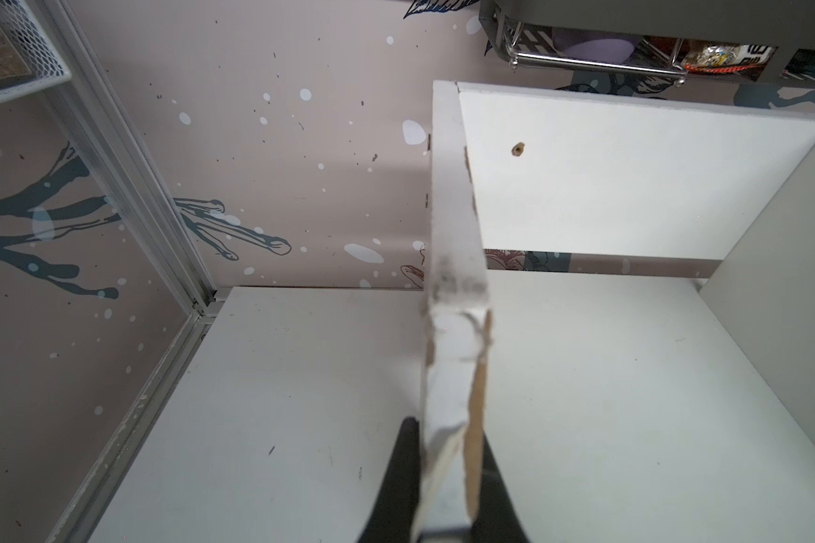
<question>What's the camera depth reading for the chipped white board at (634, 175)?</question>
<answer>15.6 centimetres</answer>
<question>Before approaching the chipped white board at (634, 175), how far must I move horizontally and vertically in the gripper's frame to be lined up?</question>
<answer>right: 9.3 centimetres and up: 5.0 centimetres</answer>
